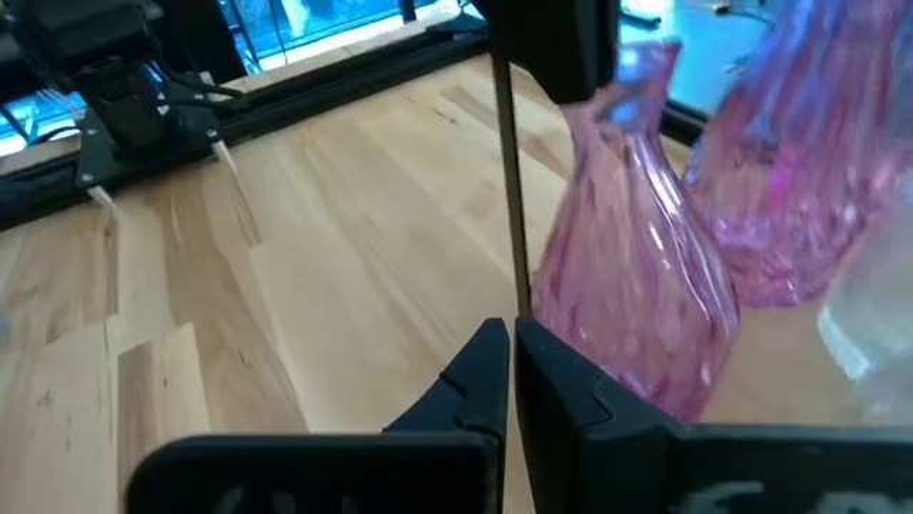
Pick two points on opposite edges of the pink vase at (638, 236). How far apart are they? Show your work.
Actual size ≈ 4.4 cm
Edge pixels: (542, 258), (701, 223)
Size in the image = √((701 - 542)² + (258 - 223)²) = 163 px
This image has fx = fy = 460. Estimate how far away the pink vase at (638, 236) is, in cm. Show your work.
Distance = focal length × actual size / size in the image = 460 × 4.4 / 163 = 12.4 cm
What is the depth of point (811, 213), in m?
0.166
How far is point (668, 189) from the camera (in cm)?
12.2
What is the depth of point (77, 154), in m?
0.446
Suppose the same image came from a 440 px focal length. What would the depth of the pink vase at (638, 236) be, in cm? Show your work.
Distance = focal length × actual size / size in the image = 440 × 4.4 / 163 = 11.9 cm
